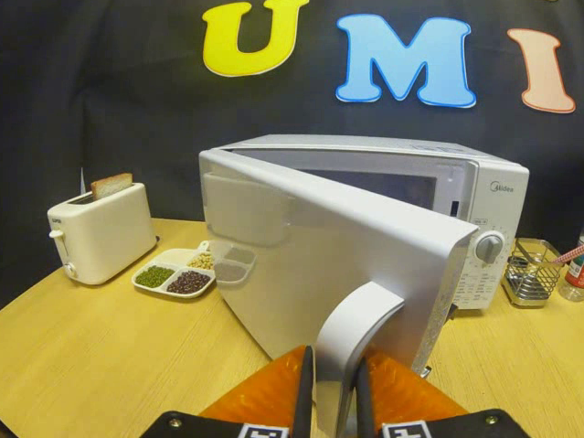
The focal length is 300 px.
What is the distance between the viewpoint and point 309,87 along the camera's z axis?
0.694 metres

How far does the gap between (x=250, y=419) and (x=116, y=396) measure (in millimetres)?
295

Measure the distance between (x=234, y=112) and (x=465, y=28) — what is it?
0.668m

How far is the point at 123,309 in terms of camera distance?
16.05 inches

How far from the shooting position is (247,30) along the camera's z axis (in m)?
0.667

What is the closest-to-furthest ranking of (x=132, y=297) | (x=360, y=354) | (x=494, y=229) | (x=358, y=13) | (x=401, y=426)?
(x=401, y=426) → (x=360, y=354) → (x=494, y=229) → (x=132, y=297) → (x=358, y=13)

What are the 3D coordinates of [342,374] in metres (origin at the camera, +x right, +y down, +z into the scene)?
(0.020, 0.078, 0.113)

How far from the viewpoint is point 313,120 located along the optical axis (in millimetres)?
719

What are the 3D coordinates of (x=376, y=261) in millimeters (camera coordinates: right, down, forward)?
(37, 21, 125)

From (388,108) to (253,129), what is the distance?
0.349 metres

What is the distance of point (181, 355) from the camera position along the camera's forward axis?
12.53 inches

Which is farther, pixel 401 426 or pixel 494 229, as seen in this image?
pixel 494 229

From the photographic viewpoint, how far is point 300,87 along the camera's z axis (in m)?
0.698

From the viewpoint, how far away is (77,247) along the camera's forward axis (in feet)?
1.372

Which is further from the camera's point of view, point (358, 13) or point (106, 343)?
point (358, 13)

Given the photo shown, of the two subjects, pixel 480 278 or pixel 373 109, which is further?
pixel 373 109

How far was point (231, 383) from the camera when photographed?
27.3cm

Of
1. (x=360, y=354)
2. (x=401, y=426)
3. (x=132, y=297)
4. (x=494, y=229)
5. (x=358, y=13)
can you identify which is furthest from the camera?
(x=358, y=13)

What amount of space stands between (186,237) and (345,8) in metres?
0.796

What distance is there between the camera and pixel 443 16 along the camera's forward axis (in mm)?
524

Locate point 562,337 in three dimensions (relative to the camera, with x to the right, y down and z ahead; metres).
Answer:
(0.351, 0.181, 0.241)

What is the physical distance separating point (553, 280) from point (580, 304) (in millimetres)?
83

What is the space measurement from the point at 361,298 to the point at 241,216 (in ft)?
0.512
